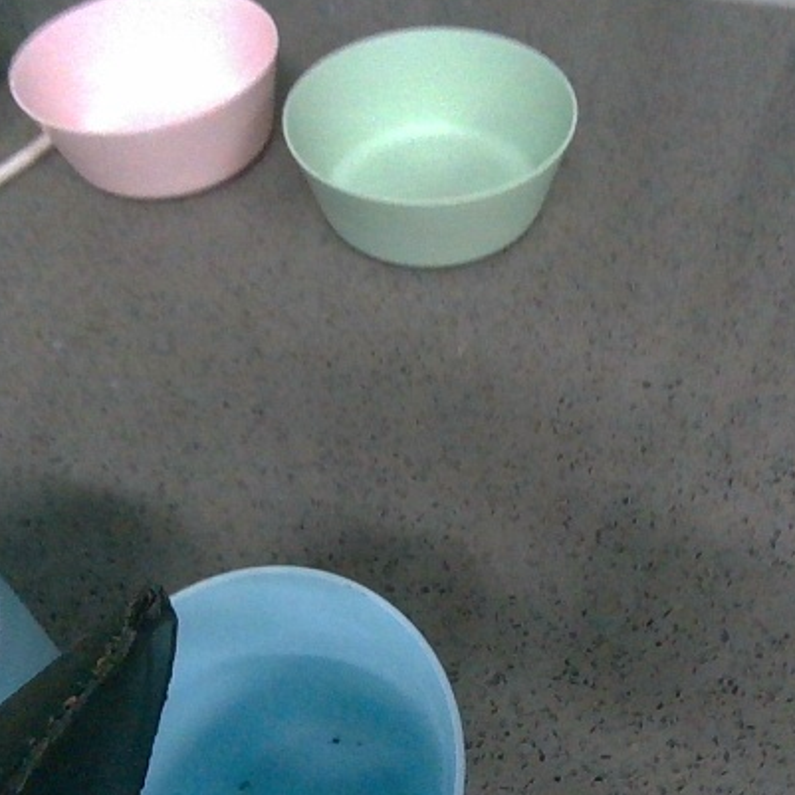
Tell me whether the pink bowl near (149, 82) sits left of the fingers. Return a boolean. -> true
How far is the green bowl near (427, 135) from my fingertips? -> 31 cm in a straight line.
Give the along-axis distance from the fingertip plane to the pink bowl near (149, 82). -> 34 cm forward.
